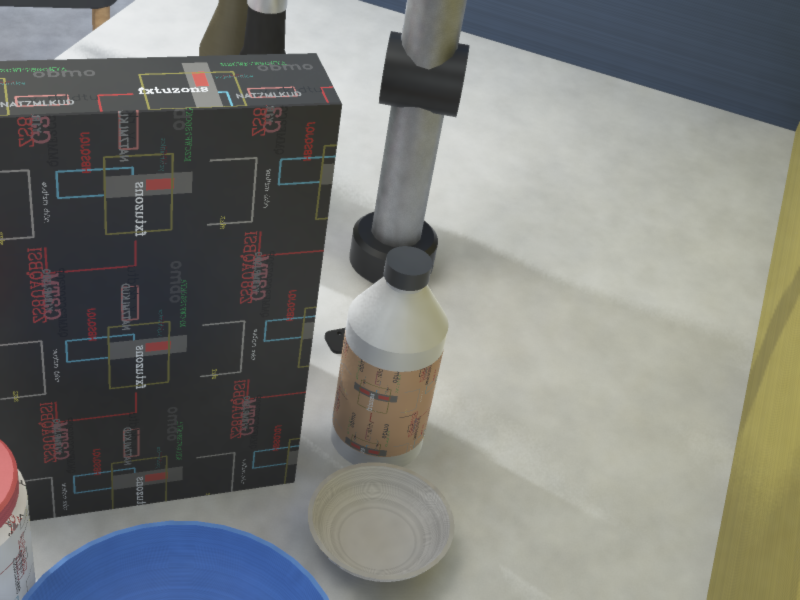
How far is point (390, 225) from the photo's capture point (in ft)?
3.137

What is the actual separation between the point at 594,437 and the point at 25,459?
1.355ft

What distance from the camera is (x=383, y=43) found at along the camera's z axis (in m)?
1.314

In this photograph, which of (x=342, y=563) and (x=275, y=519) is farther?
(x=275, y=519)

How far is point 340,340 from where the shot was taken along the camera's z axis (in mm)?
918

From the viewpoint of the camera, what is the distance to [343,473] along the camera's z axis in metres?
0.785

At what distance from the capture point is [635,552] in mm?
800

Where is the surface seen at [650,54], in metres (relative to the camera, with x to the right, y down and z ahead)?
(0.281, -0.275, 1.300)

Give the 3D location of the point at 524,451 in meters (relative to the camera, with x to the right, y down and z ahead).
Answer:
(0.092, 0.112, 0.859)

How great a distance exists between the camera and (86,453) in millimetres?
723

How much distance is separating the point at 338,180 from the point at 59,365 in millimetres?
470

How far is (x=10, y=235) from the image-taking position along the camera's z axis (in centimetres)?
60.2

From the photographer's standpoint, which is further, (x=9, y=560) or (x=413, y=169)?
(x=413, y=169)

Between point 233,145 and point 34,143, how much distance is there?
10.0 cm

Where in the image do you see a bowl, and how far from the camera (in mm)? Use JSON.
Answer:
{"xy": [380, 521], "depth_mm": 784}

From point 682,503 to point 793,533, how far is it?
0.870 feet

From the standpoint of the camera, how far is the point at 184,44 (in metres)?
1.248

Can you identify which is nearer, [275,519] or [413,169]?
[275,519]
